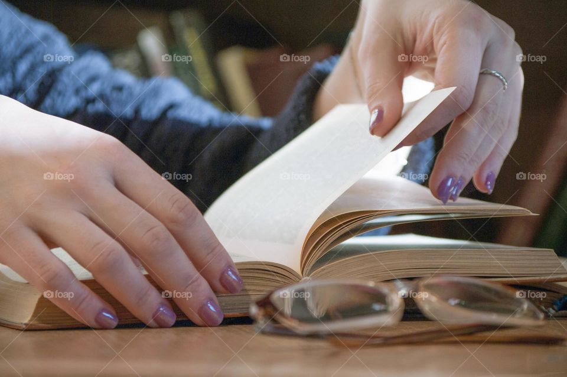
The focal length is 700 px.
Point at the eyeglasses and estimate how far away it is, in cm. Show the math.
Location: (389, 309)
Edge pixels: (250, 311), (535, 306)
Apparent span = sqrt((535 - 250)^2 + (311 - 306)^2) = 285 px
Real span ≈ 13.0 cm
Distance = focal length * real span / apparent span = 700 * 13.0 / 285 = 31.9 cm
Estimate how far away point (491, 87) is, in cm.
45.3
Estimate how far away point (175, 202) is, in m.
0.35
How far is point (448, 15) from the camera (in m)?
0.46
